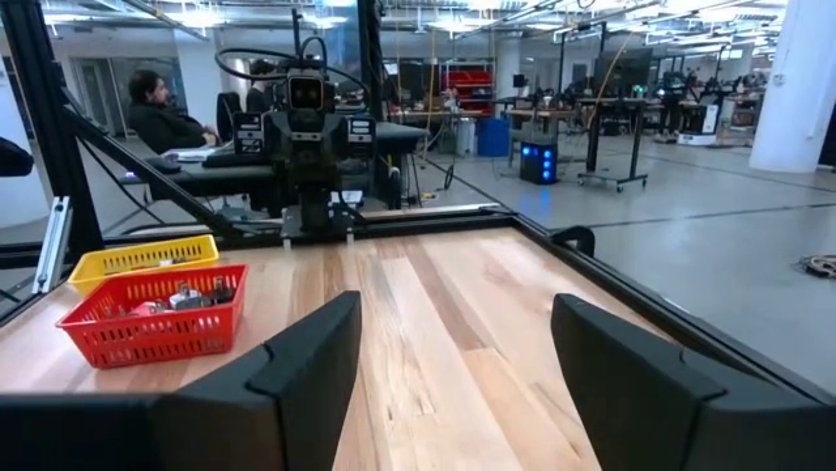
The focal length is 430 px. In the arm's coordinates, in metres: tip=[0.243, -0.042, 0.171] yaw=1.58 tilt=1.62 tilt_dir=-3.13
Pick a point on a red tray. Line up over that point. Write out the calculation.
Red tray: at (180, 334)
Where the gripper would land: below the image
Offset right in the image ~ -0.245 m
Offset up in the image ~ 0.263 m
Image right, in the arm's axes = (cos(yaw), sin(yaw)) = (cos(1.58), sin(1.58)) = (-0.009, 1.000)
Image up, in the arm's axes = (-sin(yaw), cos(yaw)) = (-1.000, -0.009)
Move = offset right * image right + offset up * image up = -0.245 * (-0.009, 1.000) + 0.263 * (-1.000, -0.009) = (-0.261, -0.247) m
Target = tip + move = (0.243, -0.042) + (-0.261, -0.247) = (-0.018, -0.289) m
Length of the move = sqrt((-0.261)**2 + (-0.247)**2) = 0.359 m
Lined up already (within 0.02 m)? 0.359 >= 0.02, so no
